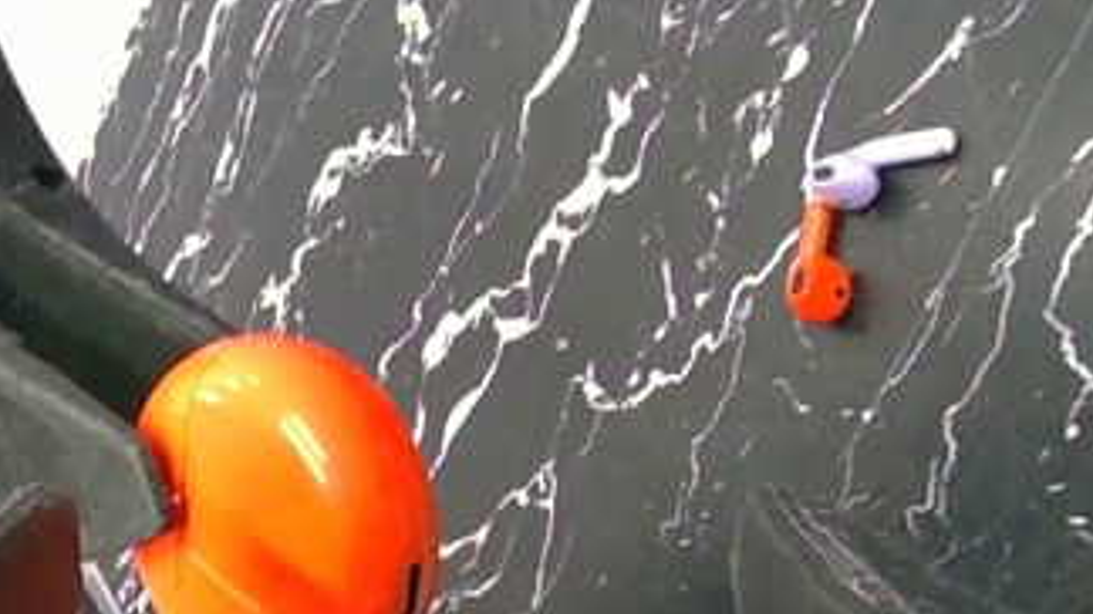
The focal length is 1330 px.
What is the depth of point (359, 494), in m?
0.164
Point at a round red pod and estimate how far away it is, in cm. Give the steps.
Position in the image: (291, 581)
Opposite edges: (173, 522), (436, 522)
Size in pixels = 436 − 173 = 263 px
Actual size ≈ 3.4 cm
Depth = focal length × actual size ÷ size in pixels = 1330 × 3.4 ÷ 263 = 17.2 cm
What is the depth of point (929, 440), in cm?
28.5
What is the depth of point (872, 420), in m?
0.298
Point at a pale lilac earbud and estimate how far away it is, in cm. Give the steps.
Position in the image: (848, 177)
Opposite edges: (808, 192), (957, 147)
Size in pixels = √((957 − 808)² + (192 − 147)²) = 156 px
Actual size ≈ 3.3 cm
Depth = focal length × actual size ÷ size in pixels = 1330 × 3.3 ÷ 156 = 28.1 cm
